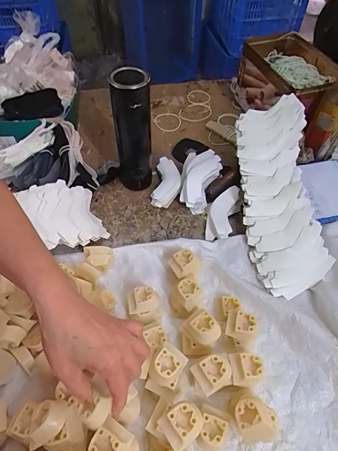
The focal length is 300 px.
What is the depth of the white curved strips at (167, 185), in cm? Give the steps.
Edge pixels: (170, 159), (160, 208)
Physical size ≈ 10.3 cm
Size in pixels = sqrt((170 - 160)^2 + (208 - 159)^2) = 50 px
Depth = focal length * physical size / size in pixels = 300 * 10.3 / 50 = 61.8 cm
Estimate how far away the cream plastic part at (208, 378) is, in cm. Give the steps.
Edge pixels: (196, 381), (230, 364)
Physical size ≈ 4.7 cm
Size in pixels = sqrt((230 - 196)^2 + (381 - 364)^2) = 38 px
Depth = focal length * physical size / size in pixels = 300 * 4.7 / 38 = 37.1 cm
